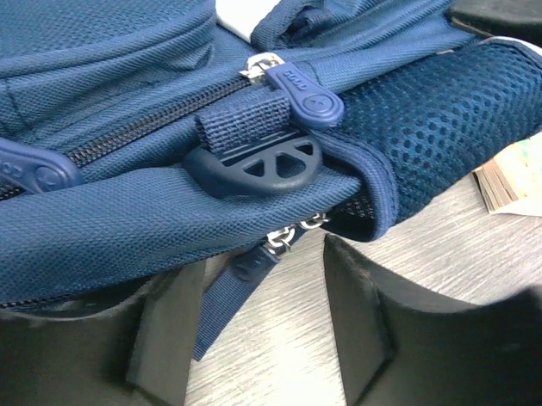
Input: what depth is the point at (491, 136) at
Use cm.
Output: 9.7 cm.
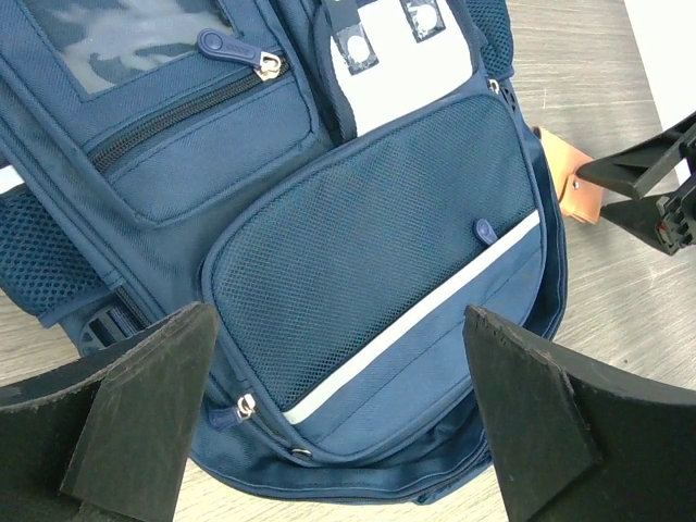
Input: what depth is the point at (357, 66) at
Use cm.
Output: 23.8 cm.
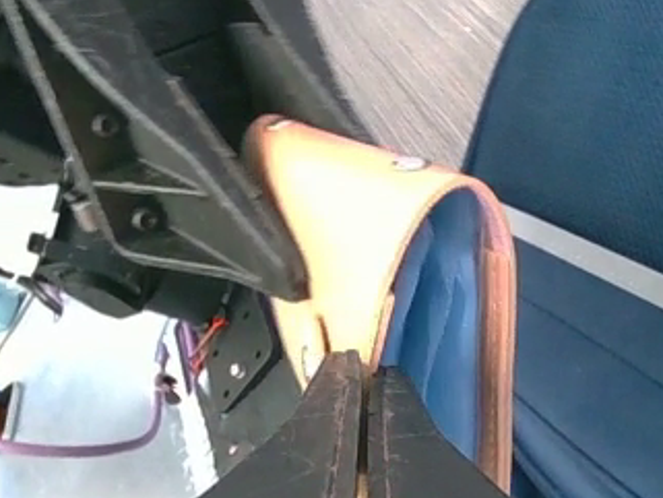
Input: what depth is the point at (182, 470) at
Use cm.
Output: 58.1 cm.
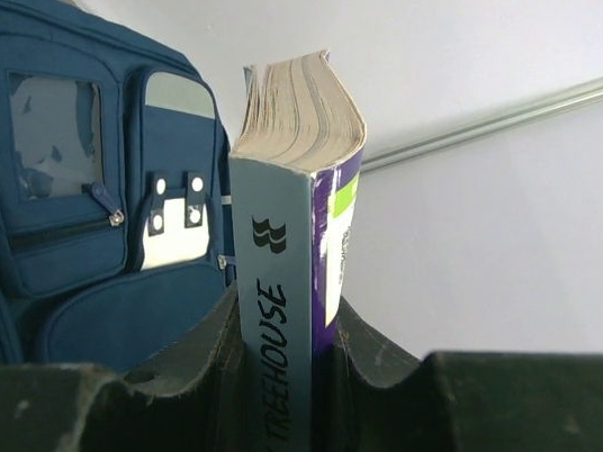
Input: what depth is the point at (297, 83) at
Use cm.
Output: 10.1 cm.
